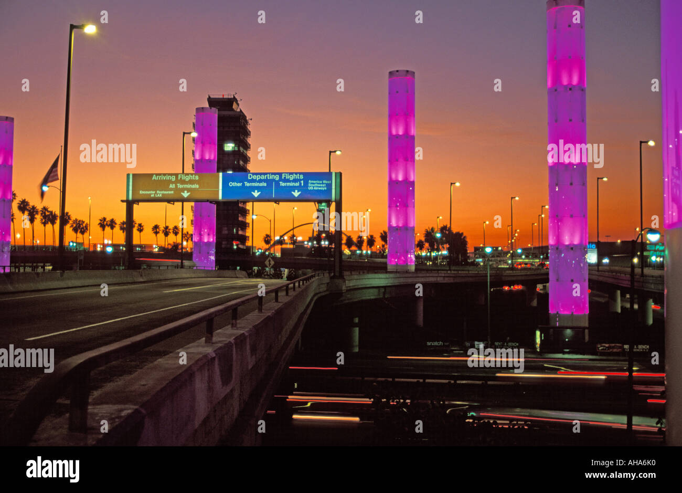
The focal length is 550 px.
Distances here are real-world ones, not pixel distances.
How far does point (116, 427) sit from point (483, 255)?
160 ft

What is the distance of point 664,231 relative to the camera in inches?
191

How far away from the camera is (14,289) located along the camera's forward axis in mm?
24641

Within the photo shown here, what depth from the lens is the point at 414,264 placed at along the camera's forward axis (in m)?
70.2

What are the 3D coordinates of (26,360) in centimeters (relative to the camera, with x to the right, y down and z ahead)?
(-474, 172, 837)

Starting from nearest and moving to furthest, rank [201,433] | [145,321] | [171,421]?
[171,421] < [201,433] < [145,321]

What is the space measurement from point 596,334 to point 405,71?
39363mm

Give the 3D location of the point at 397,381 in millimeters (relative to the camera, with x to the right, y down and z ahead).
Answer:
(3552, 8493, 34938)

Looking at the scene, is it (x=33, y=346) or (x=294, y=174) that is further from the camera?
(x=294, y=174)

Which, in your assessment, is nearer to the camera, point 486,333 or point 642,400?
point 642,400

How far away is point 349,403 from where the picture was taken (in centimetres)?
2978

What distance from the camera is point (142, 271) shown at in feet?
131

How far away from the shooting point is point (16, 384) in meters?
6.65

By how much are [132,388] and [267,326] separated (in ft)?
23.2

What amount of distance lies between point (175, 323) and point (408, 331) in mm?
66551

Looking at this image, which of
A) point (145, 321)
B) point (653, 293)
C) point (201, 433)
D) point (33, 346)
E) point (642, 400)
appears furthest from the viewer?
point (653, 293)

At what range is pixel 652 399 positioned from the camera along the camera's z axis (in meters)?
29.6

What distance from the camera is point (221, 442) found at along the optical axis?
6.92m

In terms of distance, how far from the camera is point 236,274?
58156 millimetres

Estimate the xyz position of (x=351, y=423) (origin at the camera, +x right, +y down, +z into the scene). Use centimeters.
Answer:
(49, 855, 2675)

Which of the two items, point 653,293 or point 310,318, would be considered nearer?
point 310,318

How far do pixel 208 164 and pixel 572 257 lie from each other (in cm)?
4272

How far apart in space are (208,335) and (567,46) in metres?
47.2
